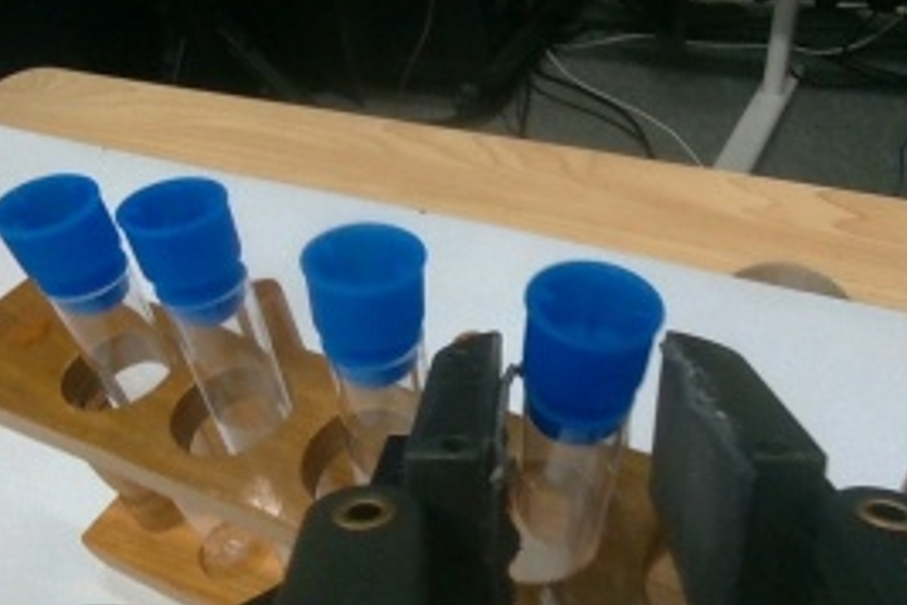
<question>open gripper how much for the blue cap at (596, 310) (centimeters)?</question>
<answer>Somewhere near 1.2 centimeters.</answer>
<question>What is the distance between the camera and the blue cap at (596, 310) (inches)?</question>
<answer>3.0 inches, roughly.</answer>
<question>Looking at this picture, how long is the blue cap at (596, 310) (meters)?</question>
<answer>I'd put the blue cap at (596, 310) at 0.019 meters.</answer>
